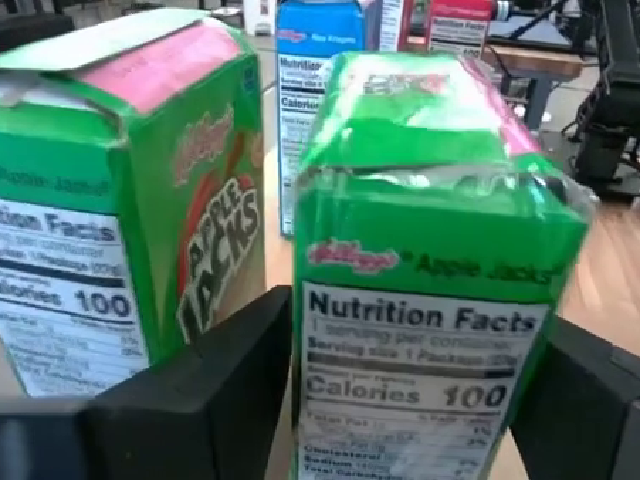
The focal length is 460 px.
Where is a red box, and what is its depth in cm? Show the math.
Location: (463, 4)
Edge pixels: (429, 10), (492, 18)
Apparent size = sqrt((492 - 429)**2 + (18 - 10)**2) = 64 px
Physical size ~ 4.1 cm
Distance from the camera = focal length * physical size / apparent size = 460 * 4.1 / 64 = 29.5 cm
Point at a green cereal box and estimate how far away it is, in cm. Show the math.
Location: (443, 217)
Edge pixels: (295, 264), (569, 269)
Apparent size = sqrt((569 - 295)**2 + (269 - 264)**2) = 274 px
Physical size ~ 3.8 cm
Distance from the camera = focal length * physical size / apparent size = 460 * 3.8 / 274 = 6.4 cm
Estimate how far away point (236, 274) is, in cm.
13.7
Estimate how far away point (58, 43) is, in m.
0.085
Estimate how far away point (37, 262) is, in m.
0.084
